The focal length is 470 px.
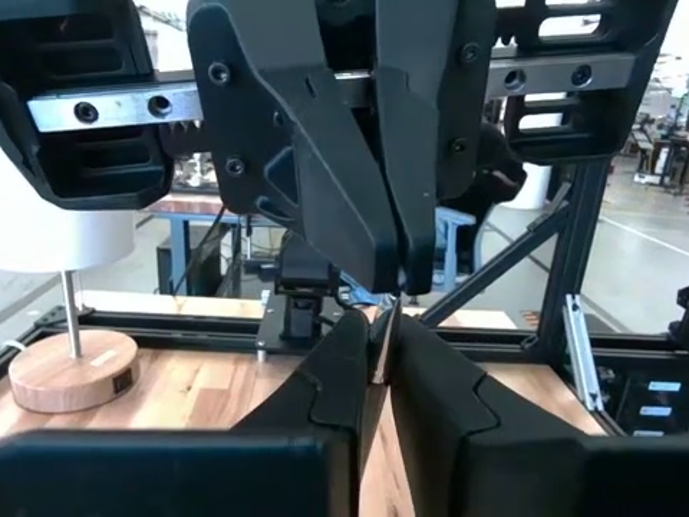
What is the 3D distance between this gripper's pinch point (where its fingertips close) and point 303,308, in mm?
544

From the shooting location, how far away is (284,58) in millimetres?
99

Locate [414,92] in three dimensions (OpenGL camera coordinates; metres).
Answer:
(0.014, 0.034, -0.096)

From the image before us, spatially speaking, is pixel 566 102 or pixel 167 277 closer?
pixel 566 102

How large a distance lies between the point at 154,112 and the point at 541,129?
0.123 meters

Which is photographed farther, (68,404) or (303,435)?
(68,404)

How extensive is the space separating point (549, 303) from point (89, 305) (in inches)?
27.51

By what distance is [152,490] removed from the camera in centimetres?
3.5

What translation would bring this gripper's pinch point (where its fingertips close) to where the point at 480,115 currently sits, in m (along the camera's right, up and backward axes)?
(0.029, 0.059, -0.017)

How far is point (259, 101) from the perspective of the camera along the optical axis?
118 millimetres

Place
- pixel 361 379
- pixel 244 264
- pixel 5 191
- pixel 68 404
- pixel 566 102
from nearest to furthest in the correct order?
pixel 361 379 < pixel 566 102 < pixel 5 191 < pixel 68 404 < pixel 244 264

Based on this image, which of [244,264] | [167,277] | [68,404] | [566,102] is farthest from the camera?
[244,264]

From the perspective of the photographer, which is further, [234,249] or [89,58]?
[234,249]

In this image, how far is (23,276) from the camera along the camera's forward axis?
121.21 inches

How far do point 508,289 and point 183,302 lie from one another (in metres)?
2.853

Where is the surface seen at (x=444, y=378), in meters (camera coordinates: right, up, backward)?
(0.016, -0.019, -0.074)

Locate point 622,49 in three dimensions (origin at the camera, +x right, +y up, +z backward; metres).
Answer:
(0.082, 0.062, -0.138)

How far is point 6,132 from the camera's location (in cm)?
12.2

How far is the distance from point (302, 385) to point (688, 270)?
4.214m

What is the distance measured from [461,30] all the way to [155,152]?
96mm

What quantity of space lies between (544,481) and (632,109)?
14.0cm

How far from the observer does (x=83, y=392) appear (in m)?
0.505

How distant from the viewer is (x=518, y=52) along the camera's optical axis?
0.138 meters

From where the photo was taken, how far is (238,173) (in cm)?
12.7

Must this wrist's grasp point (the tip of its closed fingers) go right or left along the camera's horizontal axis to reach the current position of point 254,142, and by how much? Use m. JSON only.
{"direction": "left", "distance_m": 0.032}

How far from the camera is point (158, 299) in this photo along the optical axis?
0.785 meters

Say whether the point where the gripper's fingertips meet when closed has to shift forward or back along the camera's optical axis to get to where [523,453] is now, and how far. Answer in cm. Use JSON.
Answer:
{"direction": "back", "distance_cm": 6.5}
